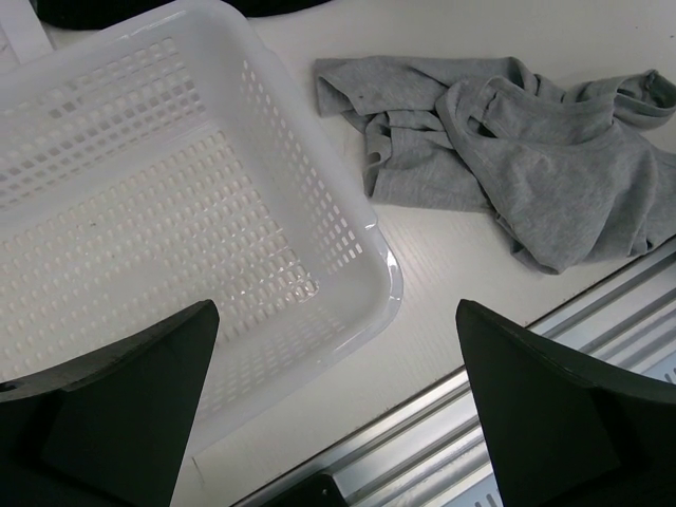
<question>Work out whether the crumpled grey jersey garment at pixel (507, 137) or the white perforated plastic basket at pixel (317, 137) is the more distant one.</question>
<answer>crumpled grey jersey garment</answer>
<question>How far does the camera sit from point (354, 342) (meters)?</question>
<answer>0.263</answer>
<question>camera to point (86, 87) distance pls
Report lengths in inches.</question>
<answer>11.2</answer>
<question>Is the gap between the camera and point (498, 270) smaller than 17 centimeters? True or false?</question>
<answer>false</answer>
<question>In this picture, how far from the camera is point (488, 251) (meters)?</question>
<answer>0.392</answer>
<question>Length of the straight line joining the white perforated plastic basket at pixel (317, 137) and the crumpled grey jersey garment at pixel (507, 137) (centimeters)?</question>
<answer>20.1</answer>
